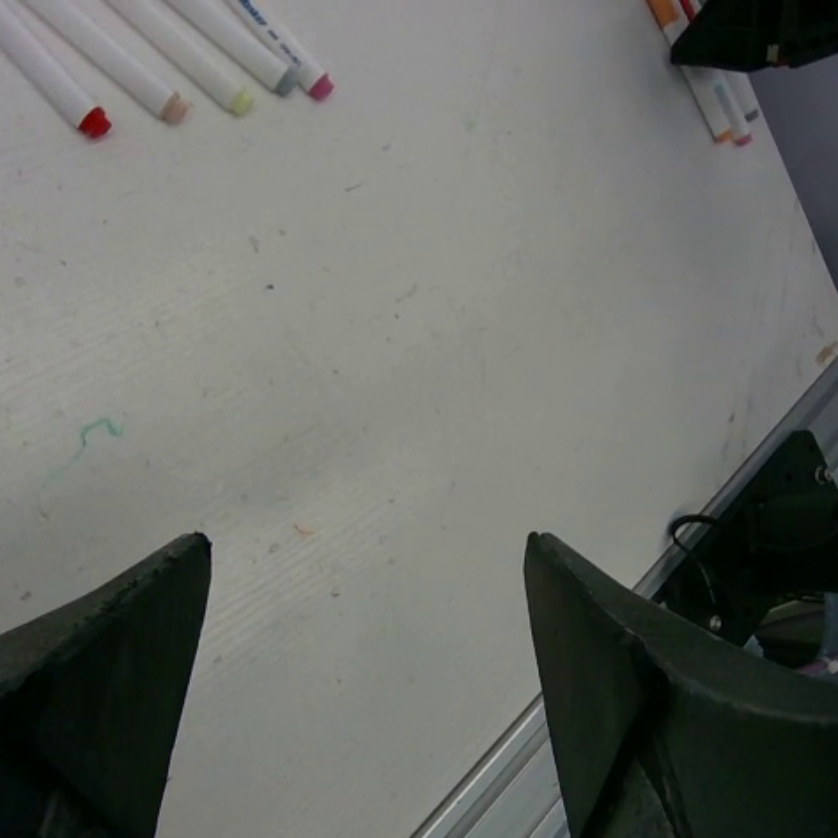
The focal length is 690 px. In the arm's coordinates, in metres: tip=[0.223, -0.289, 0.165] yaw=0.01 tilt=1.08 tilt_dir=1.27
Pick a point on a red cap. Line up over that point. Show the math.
Red cap: at (94, 124)
Going straight down, the gripper lands at: (199, 543)
Error right in the picture ≈ -0.052 m
Error up in the picture ≈ 0.166 m
Picture right, in the arm's axes = (cos(yaw), sin(yaw)) = (cos(0.01), sin(0.01)) = (1.000, 0.010)
Picture up, in the arm's axes = (-sin(yaw), cos(yaw)) = (-0.010, 1.000)
Move = error right × picture right + error up × picture up = -0.052 × (1.000, 0.010) + 0.166 × (-0.010, 1.000) = (-0.054, 0.165) m
Goal = tip + move = (0.223, -0.289) + (-0.054, 0.165) = (0.169, -0.124) m
Length of the move = √((-0.054)² + 0.165²) = 0.174 m
Lined up to begin with (within 0.02 m)? 0.174 ≥ 0.02, so no
